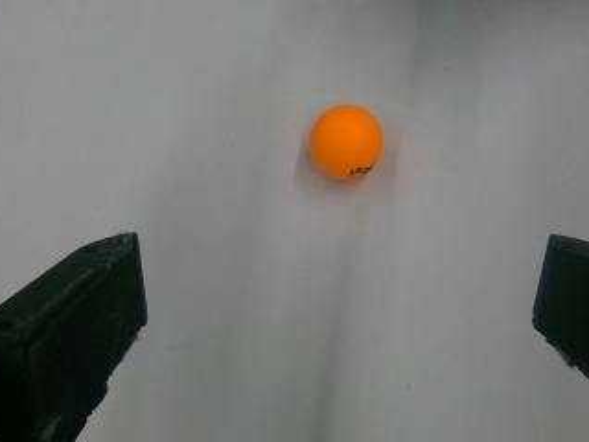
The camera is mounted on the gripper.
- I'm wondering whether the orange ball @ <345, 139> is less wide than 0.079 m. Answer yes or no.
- Yes.
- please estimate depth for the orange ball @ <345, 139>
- I'd estimate 20.3 cm.
